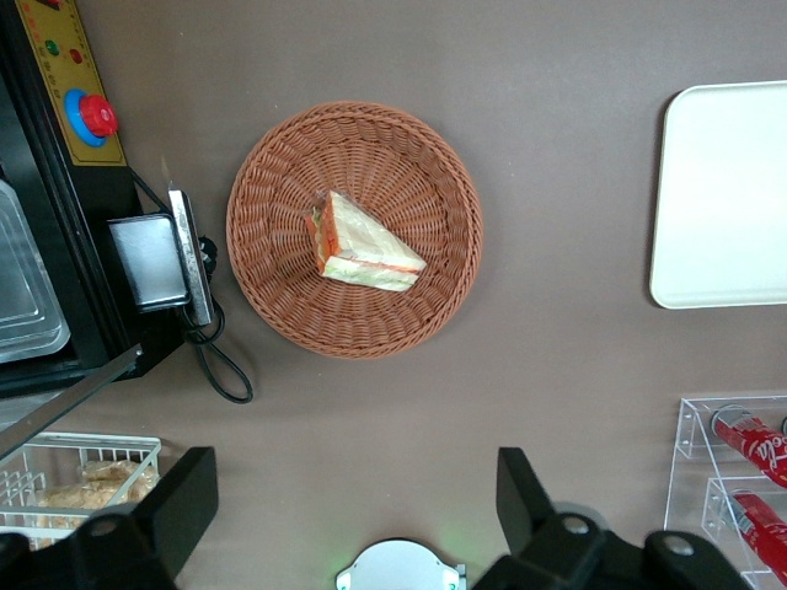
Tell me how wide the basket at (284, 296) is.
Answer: 29.0 cm
